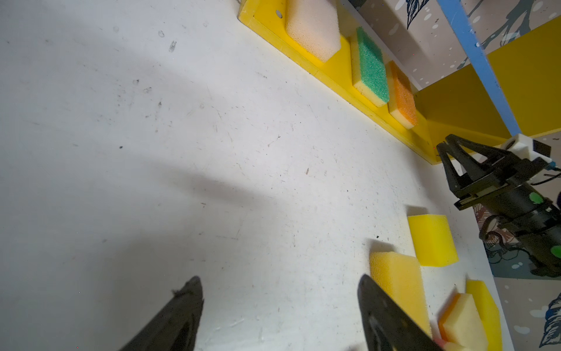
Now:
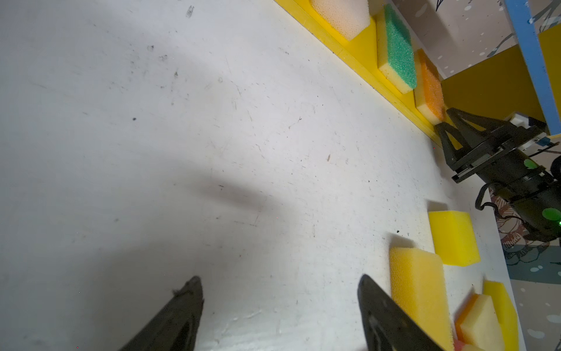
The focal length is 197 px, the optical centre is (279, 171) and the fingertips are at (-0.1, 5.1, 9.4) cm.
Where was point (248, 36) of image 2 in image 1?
[228, 64]
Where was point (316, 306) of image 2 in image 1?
[297, 312]
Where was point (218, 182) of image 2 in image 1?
[201, 200]
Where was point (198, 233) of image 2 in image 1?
[182, 248]
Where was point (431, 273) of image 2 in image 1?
[408, 275]
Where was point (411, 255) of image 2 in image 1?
[389, 259]
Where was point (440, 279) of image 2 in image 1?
[418, 280]
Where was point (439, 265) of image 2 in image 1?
[416, 267]
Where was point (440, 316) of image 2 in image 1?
[420, 316]
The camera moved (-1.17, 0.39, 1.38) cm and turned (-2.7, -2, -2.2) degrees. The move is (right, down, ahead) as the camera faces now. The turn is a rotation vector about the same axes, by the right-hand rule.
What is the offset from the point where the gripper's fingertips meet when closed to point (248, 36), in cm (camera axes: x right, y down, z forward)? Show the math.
In image 1: (228, 64)
Lens distortion: small
Without the rotation = (228, 64) rotated by (2.7, 2, 2.2) degrees = (238, 51)
Parallax in y = 51 - 36 = 15 px
Pixels from centre = 51 - 171 = -120 px
Depth = (focal length · move down - pixels from centre · move ahead) / parallax = (197 · 0.39 - (-120) · 1.38) / 15 = (76.83 - (-165.6)) / 15 = 242.43 / 15 = 16.2 cm
Right of the camera ≈ -2.5 cm
Down from the camera ≈ -10.3 cm
Offset = (right, down, depth) - fingertips = (-2.5, -10.3, 16.2) - (-0.1, 5.1, 9.4) = (-2.4, -15.4, 6.8) cm
Between the fingers? no
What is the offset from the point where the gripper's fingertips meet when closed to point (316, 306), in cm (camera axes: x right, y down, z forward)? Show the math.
In image 1: (297, 312)
Lens distortion: small
Without the rotation = (297, 312) rotated by (2.7, 2, 2.2) degrees = (298, 300)
Parallax in x = 298 - 316 = -18 px
Pixels from centre = 298 - 279 = 19 px
Depth = (focal length · move right - pixels from centre · move ahead) / parallax = (197 · (-1.17) - 19 · 1.38) / (-18) = (-230.49 - 26.22) / (-18) = -256.71 / (-18) = 14.3 cm
Right of the camera ≈ 2.6 cm
Down from the camera ≈ 9.2 cm
Offset = (right, down, depth) - fingertips = (2.6, 9.2, 14.3) - (-0.1, 5.1, 9.4) = (2.7, 4.1, 4.9) cm
Between the fingers? no
